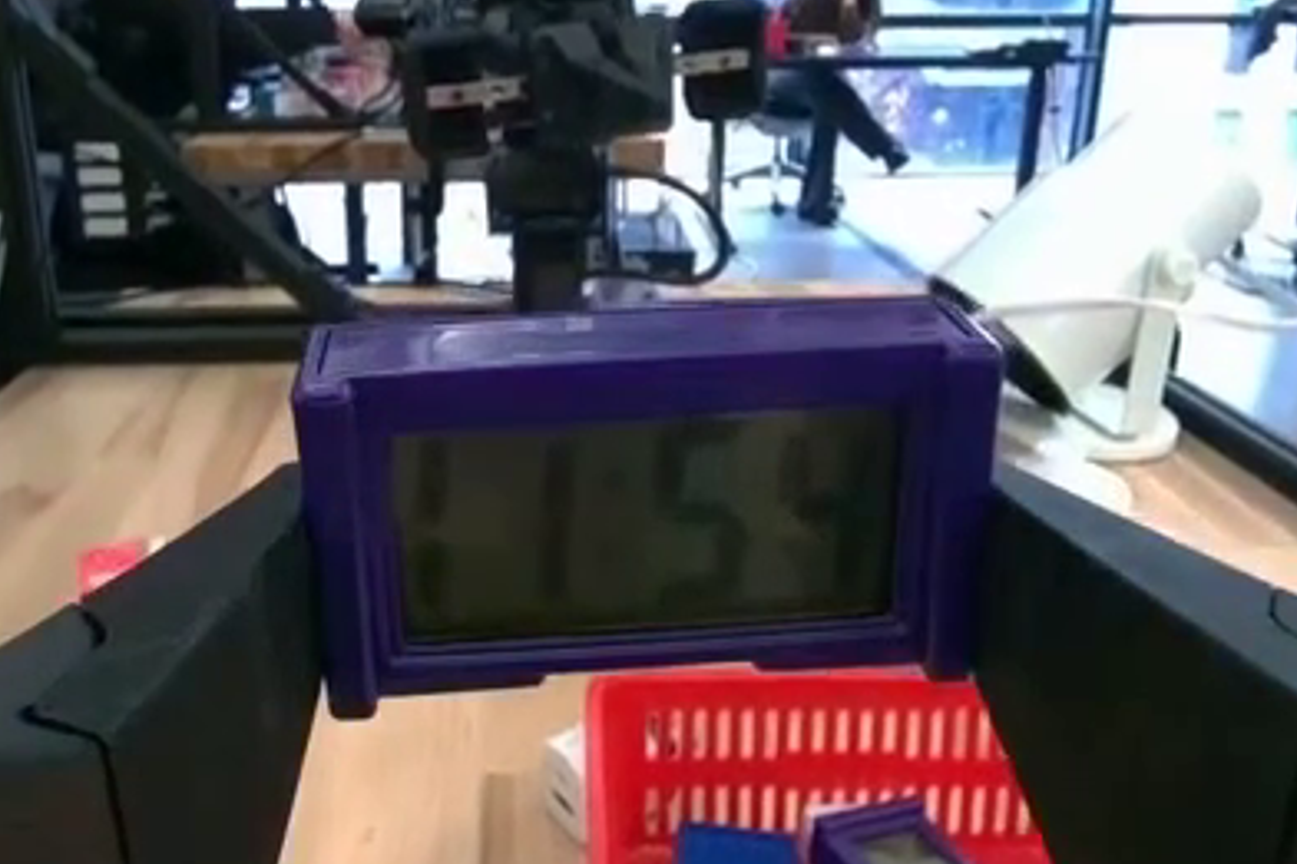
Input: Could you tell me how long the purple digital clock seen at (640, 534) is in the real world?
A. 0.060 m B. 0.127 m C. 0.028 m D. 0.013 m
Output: A.
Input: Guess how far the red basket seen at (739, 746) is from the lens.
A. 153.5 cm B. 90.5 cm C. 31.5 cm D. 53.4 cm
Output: C.
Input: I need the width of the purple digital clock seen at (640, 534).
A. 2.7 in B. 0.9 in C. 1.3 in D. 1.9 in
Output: C.
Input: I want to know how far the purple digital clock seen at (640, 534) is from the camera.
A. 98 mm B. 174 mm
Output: A.
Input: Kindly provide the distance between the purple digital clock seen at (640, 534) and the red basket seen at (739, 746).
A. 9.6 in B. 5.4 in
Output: A.
